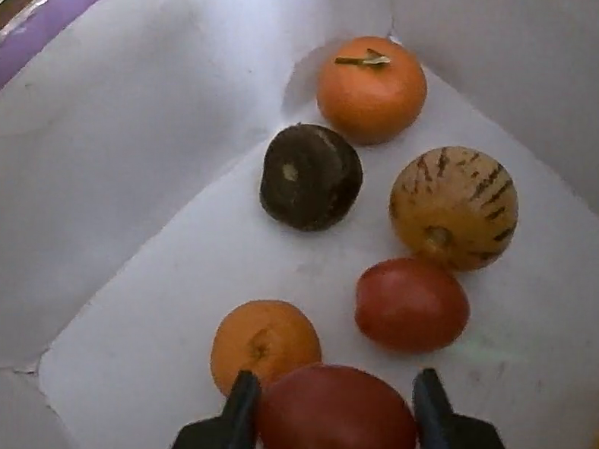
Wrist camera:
**Question:** Picture-wise, is the red tomato located at <334, 438> up or down from the dark fruit located at <312, 188>?
**Answer:** Down.

**Question:** For the striped melon located at <452, 210> to end up at the dark fruit located at <312, 188>, does it shift right or left?
**Answer:** Left.

**Question:** Benchmarked against the red tomato located at <334, 438>, is the striped melon located at <452, 210> farther or closer from the viewer's standpoint?
**Answer:** Farther.

